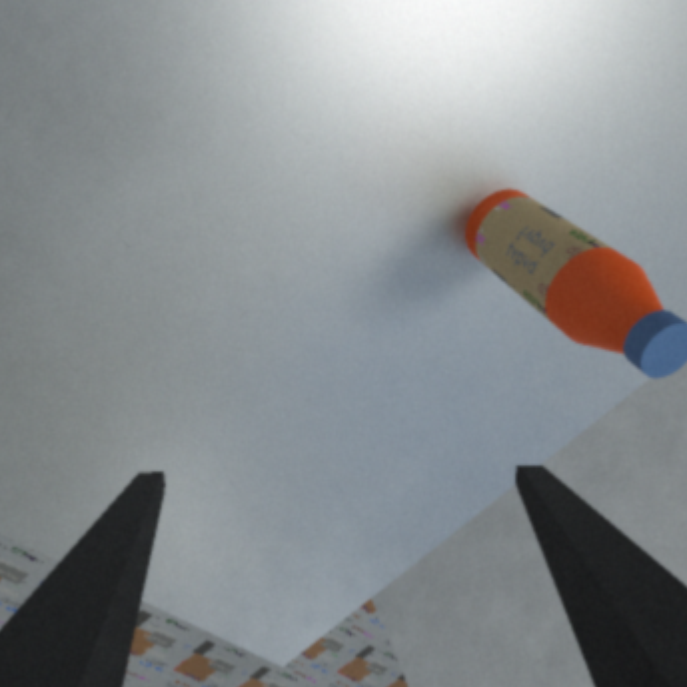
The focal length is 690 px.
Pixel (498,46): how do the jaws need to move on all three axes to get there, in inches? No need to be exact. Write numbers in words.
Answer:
Four inches to the right / three inches up / eleven inches forward
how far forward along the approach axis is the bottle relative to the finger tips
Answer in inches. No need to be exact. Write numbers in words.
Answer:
Eight inches
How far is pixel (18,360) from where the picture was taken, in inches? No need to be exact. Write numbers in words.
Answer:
Sixteen inches
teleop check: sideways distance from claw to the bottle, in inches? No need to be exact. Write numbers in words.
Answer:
Five inches to the right
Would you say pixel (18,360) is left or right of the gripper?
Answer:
Left
